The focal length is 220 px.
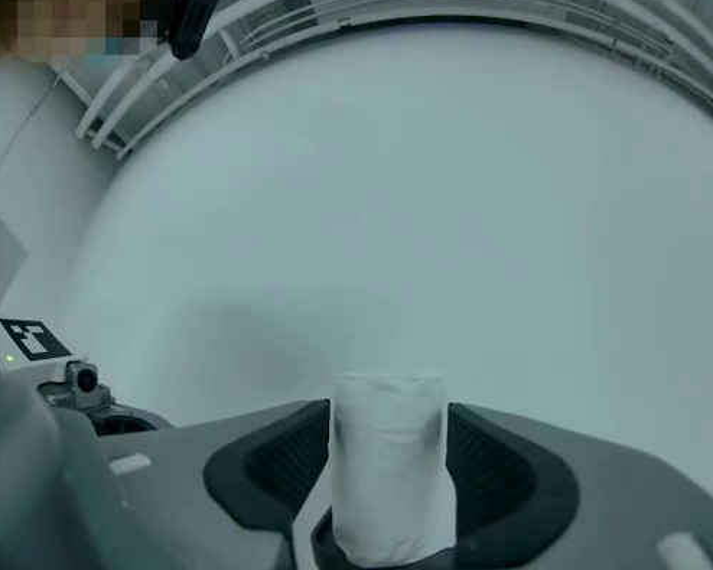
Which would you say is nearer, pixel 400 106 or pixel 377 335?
pixel 377 335

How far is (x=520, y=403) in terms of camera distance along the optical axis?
124 millimetres

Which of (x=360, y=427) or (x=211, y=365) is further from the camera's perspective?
(x=211, y=365)

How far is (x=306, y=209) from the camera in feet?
0.866

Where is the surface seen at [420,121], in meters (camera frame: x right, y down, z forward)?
(0.087, -0.244, 0.276)

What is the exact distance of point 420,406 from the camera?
8.4cm

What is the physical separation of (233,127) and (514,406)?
0.656m

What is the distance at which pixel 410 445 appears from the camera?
83mm

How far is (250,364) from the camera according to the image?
211 millimetres

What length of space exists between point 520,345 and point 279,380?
0.216 metres

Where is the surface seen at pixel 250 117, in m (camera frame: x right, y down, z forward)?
(-0.242, -0.366, 0.406)

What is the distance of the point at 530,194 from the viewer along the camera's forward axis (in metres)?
0.183

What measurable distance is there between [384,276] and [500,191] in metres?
0.158

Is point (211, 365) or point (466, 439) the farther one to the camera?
point (211, 365)

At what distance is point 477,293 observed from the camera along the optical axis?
16.7 cm

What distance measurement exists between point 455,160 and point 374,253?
0.156 metres

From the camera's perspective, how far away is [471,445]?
0.059m

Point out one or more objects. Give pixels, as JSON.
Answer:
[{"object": "toilet paper roll", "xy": [390, 468]}]
